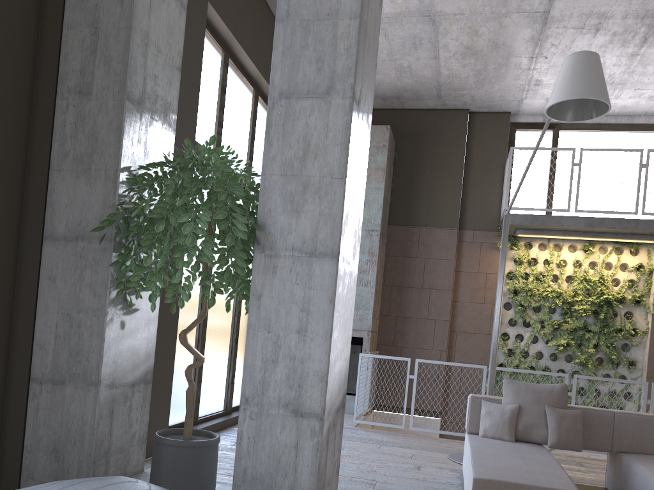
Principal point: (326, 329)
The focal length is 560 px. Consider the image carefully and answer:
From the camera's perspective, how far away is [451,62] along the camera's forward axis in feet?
25.4

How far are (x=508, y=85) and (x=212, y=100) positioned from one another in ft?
15.3

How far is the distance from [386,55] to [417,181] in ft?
7.29

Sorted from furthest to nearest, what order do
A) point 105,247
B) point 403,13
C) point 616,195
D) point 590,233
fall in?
point 616,195
point 590,233
point 403,13
point 105,247

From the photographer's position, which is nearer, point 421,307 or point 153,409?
point 153,409

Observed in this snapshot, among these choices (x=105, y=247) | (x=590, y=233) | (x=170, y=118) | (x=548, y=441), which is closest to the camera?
(x=105, y=247)

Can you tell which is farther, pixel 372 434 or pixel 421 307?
pixel 421 307

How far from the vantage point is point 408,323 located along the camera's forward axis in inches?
368

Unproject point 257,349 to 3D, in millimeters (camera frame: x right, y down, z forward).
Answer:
(-323, 95, 2585)

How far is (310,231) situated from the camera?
2.54 m

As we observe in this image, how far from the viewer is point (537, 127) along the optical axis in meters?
9.20

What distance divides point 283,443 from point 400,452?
391 centimetres

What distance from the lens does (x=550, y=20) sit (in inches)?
258

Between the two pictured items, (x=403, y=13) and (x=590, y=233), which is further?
(x=590, y=233)

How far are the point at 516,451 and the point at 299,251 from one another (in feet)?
9.24

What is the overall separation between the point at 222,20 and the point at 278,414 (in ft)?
15.4

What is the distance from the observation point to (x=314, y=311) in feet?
8.30

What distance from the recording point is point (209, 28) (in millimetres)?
5703

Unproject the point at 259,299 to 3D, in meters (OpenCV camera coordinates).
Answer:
(-0.31, -0.14, 2.59)

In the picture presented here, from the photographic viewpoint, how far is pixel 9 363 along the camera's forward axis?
289cm

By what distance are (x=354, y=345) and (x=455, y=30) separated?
4.56 metres

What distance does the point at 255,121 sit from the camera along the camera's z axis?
281 inches

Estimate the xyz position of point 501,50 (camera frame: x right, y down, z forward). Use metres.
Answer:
(2.27, -3.64, 7.32)
